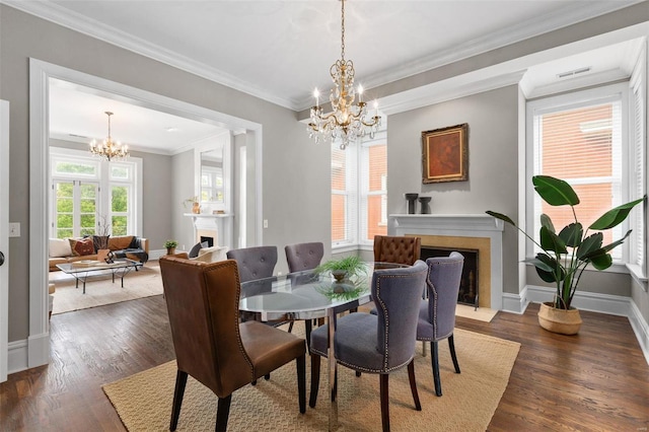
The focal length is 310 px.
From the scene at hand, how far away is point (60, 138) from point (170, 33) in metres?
5.80

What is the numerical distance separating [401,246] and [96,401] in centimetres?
299

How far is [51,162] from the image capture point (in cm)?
680

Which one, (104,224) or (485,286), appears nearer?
(485,286)

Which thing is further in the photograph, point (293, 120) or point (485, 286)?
point (293, 120)

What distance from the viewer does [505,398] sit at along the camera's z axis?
212cm

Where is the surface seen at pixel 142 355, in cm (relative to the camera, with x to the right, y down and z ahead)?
(-164, 126, 279)

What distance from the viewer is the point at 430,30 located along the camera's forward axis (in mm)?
2984

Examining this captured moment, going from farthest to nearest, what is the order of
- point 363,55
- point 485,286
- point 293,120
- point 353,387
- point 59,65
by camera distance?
point 293,120 > point 485,286 > point 363,55 > point 59,65 > point 353,387

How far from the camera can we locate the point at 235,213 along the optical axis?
20.4 feet

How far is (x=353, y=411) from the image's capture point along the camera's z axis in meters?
1.98

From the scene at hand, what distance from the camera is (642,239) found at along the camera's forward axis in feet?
10.3

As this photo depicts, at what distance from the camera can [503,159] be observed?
3.94 meters

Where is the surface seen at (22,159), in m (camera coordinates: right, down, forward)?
(-2.45, -0.46, 2.52)

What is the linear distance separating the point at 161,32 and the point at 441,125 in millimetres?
3585

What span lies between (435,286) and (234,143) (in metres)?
5.31

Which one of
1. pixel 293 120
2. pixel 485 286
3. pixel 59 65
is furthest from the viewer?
pixel 293 120

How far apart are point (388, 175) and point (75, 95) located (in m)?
4.87

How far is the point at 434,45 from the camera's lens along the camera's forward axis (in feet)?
10.7

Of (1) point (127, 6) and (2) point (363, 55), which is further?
(2) point (363, 55)

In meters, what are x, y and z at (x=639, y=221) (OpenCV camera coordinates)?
(3.40, 0.06, 3.35)

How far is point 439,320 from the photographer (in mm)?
2215

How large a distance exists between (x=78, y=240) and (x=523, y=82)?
8.46 meters
